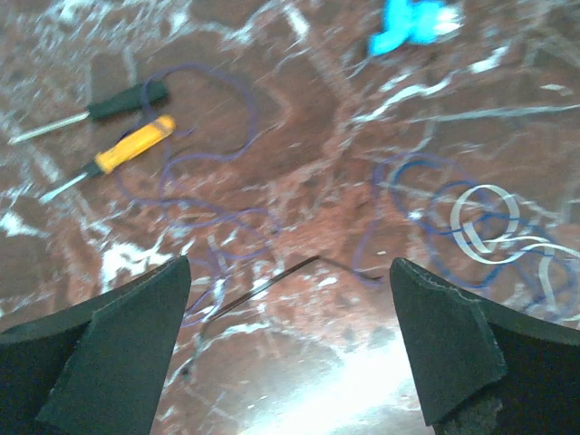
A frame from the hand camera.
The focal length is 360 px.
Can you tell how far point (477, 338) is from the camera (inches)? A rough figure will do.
3 inches
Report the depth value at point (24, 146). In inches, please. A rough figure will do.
13 inches
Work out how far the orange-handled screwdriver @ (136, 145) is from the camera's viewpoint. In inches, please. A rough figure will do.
13 inches
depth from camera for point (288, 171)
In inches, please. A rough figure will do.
14 inches
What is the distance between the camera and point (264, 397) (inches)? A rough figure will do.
13 inches
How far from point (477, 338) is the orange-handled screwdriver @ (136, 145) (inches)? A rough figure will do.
12 inches
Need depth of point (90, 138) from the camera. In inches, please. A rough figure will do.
13 inches
